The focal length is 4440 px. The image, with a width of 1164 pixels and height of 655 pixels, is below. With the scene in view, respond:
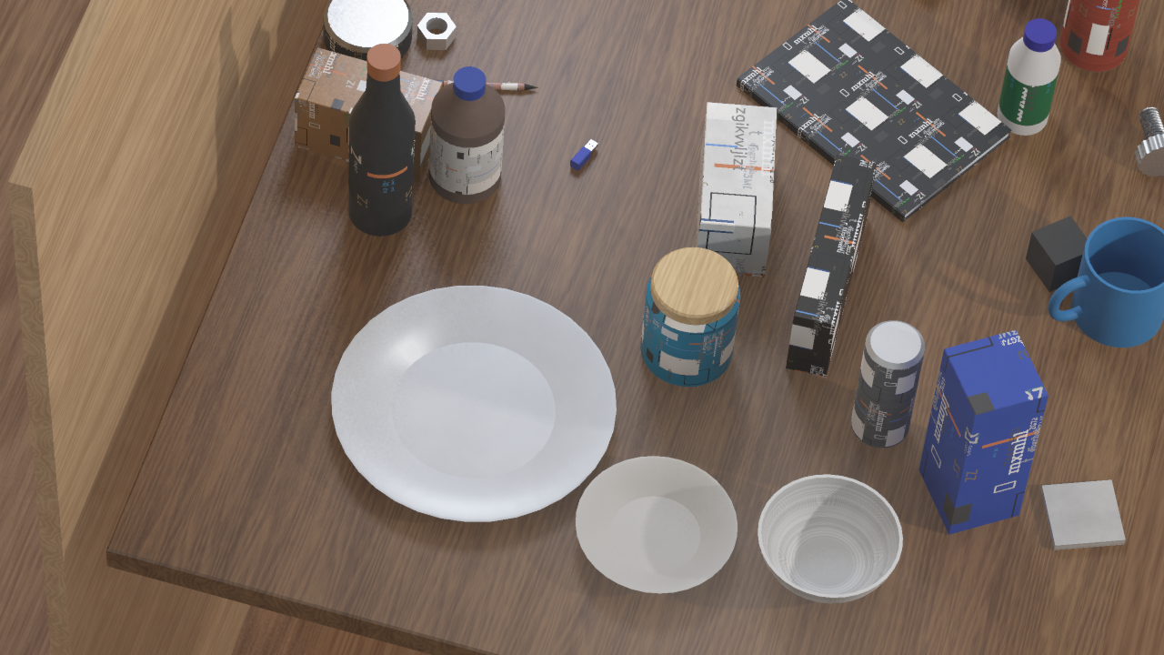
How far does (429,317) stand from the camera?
4.066 m

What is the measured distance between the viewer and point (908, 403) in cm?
397.3

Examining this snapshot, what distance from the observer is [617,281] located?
4115 millimetres

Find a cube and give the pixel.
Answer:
(1057,252)

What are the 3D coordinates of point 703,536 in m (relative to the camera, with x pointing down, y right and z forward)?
(0.186, 0.108, 3.953)

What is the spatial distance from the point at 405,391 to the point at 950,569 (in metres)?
0.519

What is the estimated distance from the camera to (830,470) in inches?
157.76

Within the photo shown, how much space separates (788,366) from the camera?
160.00 inches

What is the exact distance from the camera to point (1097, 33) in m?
4.234

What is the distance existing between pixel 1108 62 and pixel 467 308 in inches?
27.00

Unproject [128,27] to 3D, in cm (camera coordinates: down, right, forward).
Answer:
(-24.7, -37.4, 366.2)

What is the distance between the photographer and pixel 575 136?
13.811 ft

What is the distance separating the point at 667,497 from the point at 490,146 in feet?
1.238

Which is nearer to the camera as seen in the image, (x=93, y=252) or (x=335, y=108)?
(x=93, y=252)

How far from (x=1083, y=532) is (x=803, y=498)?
0.254m

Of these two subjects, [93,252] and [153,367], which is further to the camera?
[153,367]

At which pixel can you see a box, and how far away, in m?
(737, 185), 4.089 m

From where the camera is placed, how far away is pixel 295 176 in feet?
13.666
